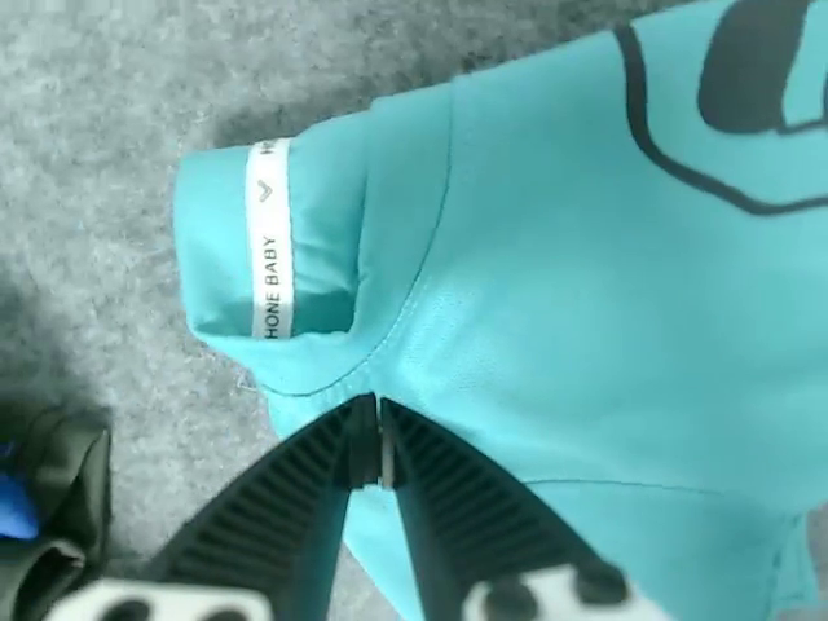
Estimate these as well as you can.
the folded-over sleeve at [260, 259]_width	66 mm
